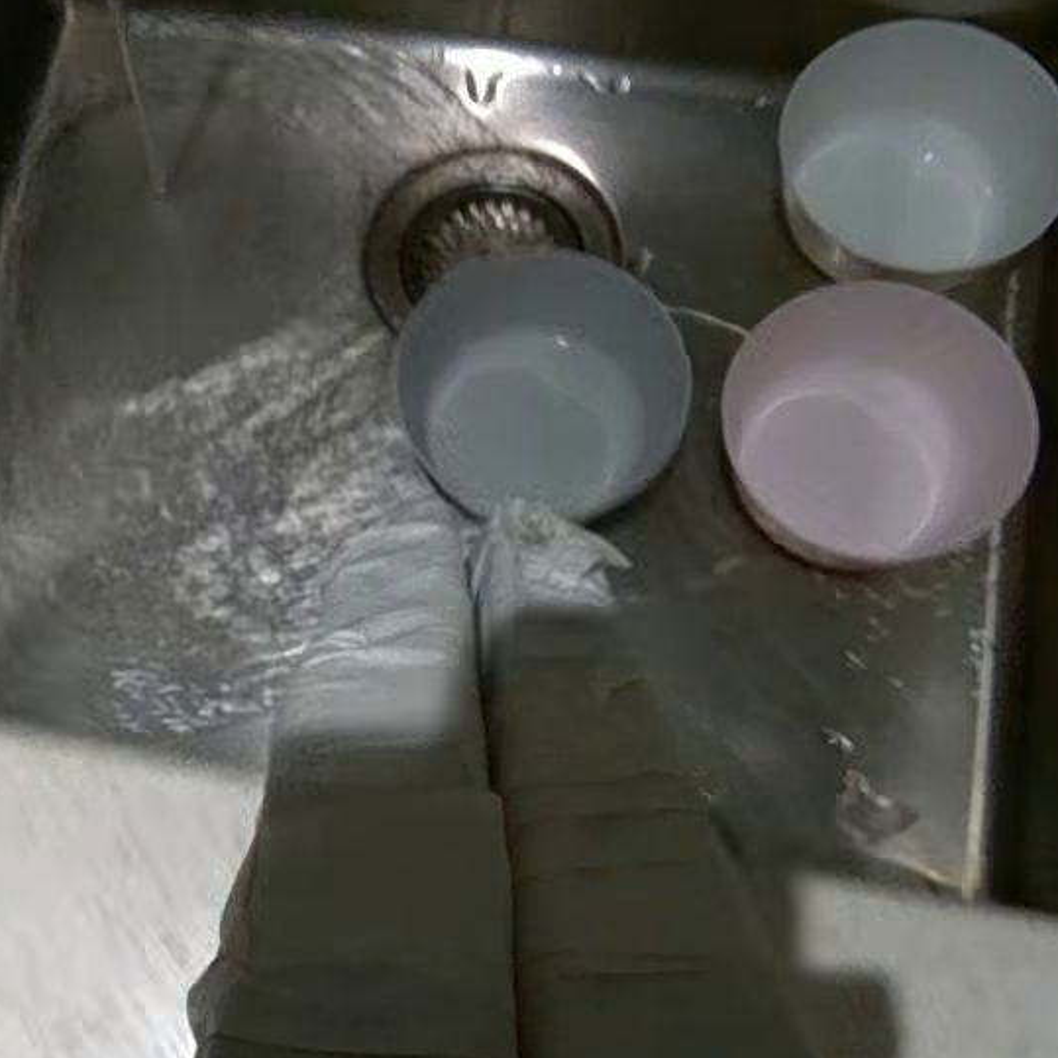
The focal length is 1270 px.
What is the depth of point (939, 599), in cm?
54.0
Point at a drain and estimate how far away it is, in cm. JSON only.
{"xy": [485, 203], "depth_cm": 59.8}
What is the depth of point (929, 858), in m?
0.51
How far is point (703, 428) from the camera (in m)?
0.56
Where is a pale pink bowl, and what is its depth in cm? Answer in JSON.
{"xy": [878, 393], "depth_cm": 55.3}
